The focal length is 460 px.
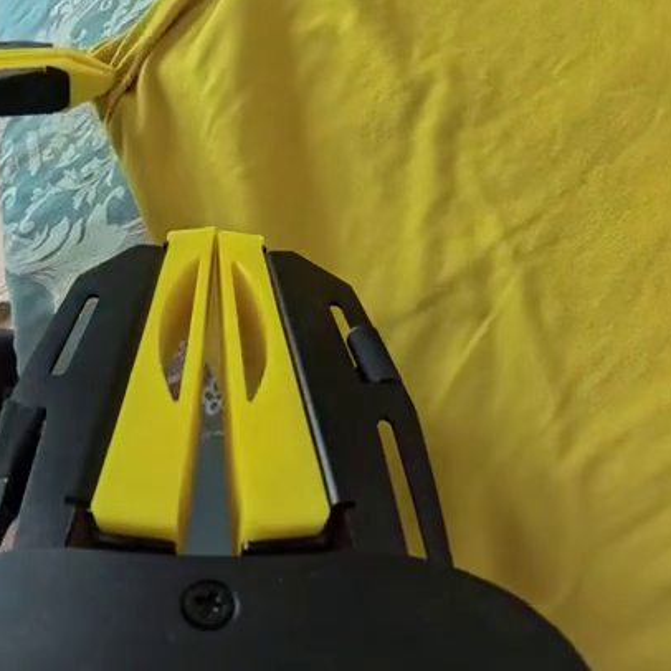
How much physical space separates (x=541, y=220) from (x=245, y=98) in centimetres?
15.2

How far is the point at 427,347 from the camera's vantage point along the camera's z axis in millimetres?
186

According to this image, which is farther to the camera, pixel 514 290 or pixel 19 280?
pixel 19 280

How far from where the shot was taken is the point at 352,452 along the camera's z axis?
7.6 centimetres

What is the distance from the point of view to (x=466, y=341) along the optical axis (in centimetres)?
18.3

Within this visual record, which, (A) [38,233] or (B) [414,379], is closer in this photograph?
(B) [414,379]

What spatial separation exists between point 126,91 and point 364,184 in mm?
163

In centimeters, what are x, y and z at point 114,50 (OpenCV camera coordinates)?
(-13.4, -18.1, 23.2)

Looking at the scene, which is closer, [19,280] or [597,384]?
[597,384]

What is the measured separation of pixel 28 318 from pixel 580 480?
1.022ft

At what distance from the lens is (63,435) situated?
0.06m

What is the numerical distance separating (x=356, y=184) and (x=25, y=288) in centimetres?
22.7

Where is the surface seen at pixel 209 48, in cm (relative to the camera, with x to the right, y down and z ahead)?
(-6.5, -16.0, 21.9)

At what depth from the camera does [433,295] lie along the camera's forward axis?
187 mm

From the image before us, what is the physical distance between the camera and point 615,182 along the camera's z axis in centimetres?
17.1

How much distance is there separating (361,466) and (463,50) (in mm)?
196

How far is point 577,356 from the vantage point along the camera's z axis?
0.565 ft

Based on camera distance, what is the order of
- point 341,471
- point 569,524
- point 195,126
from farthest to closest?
point 195,126
point 569,524
point 341,471

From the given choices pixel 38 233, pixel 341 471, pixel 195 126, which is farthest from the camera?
pixel 38 233

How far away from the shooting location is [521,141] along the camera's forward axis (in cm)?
18.2

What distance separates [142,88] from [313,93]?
0.11 m

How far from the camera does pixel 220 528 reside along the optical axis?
20.6 centimetres

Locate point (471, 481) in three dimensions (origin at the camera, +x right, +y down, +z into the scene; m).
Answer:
(0.054, 0.056, 0.177)
